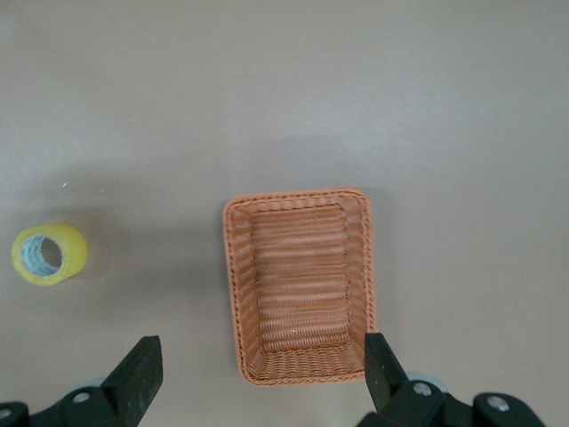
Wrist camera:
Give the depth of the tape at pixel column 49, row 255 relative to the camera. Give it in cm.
65.7
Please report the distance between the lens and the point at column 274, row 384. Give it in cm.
60.5
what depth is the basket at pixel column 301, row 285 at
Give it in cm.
64.2
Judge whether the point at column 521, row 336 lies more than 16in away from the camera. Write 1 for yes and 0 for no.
1
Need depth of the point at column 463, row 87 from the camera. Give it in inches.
23.1
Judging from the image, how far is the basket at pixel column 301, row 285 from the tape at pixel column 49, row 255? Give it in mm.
489
